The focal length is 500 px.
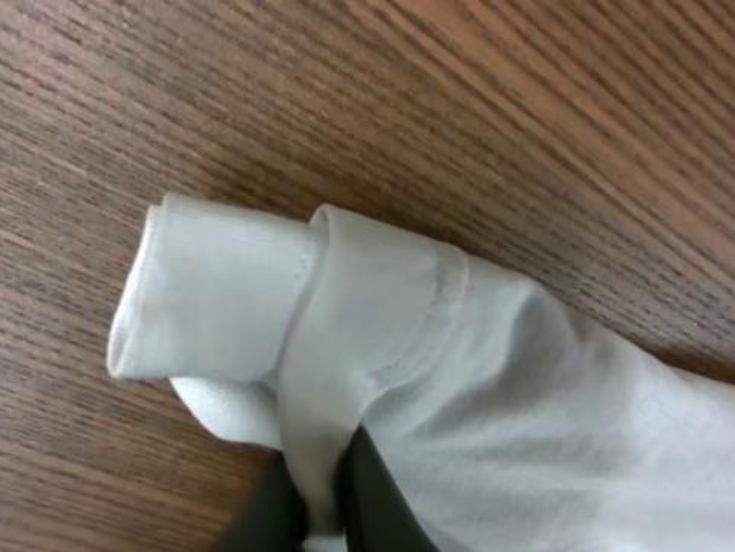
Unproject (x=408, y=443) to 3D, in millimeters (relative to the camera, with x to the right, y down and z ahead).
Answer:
(8, 32, 97)

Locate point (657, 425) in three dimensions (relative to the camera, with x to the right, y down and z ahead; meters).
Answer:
(0.062, 0.032, 0.110)

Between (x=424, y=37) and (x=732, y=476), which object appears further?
(x=732, y=476)

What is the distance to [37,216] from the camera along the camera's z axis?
7.6 cm

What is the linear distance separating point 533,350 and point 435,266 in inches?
1.08

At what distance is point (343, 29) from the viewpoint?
8.0 cm

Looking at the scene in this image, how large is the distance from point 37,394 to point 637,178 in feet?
0.388

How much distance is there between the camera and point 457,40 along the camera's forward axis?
85 mm

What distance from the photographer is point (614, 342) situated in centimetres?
10.5

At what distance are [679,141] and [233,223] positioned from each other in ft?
0.282

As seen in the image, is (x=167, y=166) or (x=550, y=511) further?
(x=550, y=511)

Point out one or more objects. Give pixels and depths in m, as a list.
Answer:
- white T-shirt (530, 414): 0.100 m
- table (454, 124): 0.088 m

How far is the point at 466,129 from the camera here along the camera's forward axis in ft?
0.293

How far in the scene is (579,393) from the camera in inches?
4.03

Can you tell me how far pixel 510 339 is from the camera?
0.315 feet

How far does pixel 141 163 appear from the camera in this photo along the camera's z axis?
7.8 centimetres
